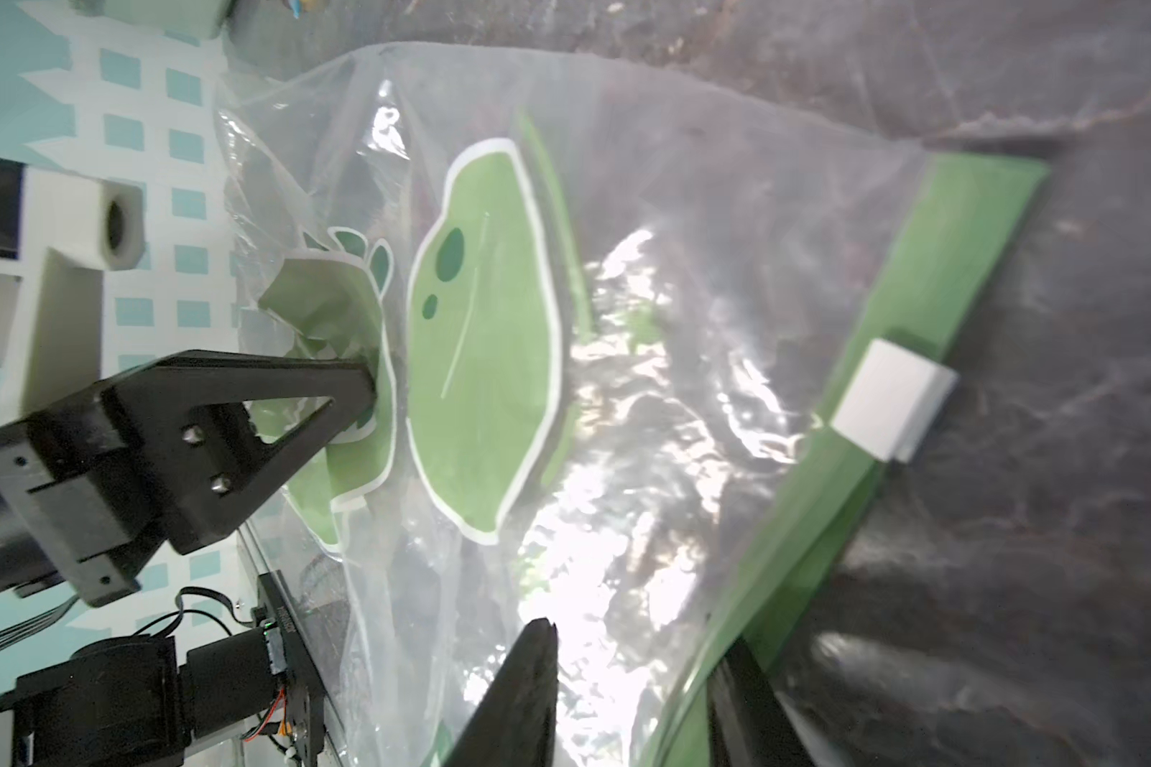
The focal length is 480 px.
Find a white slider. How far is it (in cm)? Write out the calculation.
Location: (893, 398)
Endpoints: (866, 451), (918, 354)
Size in pixels = √((918 - 866)² + (451 - 354)²) = 110 px
True size ≈ 1.6 cm
Depth = focal length × true size / size in pixels = 480 × 1.6 / 110 = 7.0 cm
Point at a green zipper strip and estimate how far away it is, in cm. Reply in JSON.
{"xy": [941, 266], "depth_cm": 7.3}
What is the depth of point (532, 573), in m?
0.150
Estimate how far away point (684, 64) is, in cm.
10.3
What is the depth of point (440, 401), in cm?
17.9
